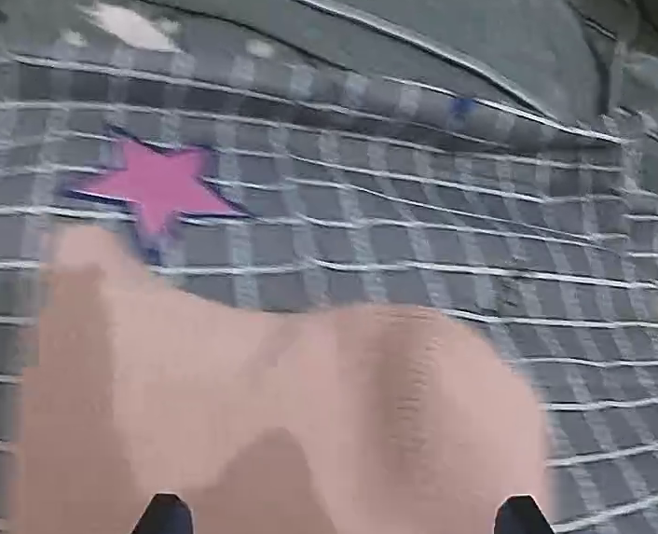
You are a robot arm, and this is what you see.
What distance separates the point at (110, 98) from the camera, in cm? 39.3 centimetres
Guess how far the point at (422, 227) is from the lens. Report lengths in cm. 41.2 centimetres
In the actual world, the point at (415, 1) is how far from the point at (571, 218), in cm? 24.5 centimetres
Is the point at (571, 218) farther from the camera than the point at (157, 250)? Yes
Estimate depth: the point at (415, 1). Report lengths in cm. 46.3 centimetres
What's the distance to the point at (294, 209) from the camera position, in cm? 39.4 centimetres
